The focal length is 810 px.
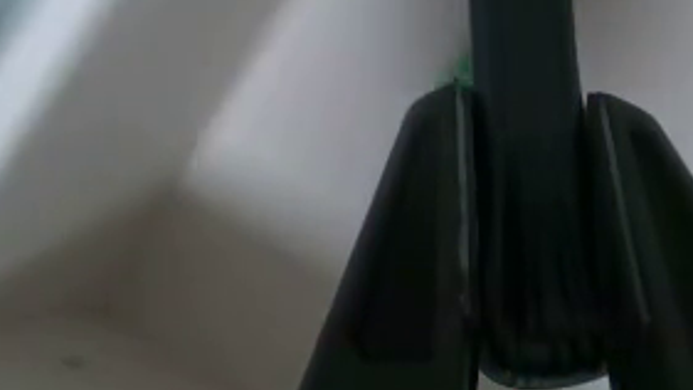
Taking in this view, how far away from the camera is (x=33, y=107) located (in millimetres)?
240

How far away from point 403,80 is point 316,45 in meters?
0.04

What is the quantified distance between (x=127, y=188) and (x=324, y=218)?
8.6 centimetres

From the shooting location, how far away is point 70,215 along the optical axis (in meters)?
0.30

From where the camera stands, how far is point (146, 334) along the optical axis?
0.37 metres

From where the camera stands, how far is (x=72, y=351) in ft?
1.04

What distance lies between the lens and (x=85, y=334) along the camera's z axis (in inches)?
13.36

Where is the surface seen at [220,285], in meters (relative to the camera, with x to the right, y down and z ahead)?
(-0.055, 0.040, 0.374)

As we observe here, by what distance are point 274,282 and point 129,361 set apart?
68 millimetres

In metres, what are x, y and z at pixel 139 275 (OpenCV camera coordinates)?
(-0.090, 0.035, 0.379)

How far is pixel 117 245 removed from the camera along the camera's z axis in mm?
354

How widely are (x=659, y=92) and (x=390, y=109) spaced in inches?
5.00

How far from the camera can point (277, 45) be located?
0.37 m

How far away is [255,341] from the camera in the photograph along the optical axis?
370 millimetres

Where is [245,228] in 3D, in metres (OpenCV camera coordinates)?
(-0.044, 0.014, 0.373)

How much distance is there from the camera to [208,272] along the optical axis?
376 millimetres
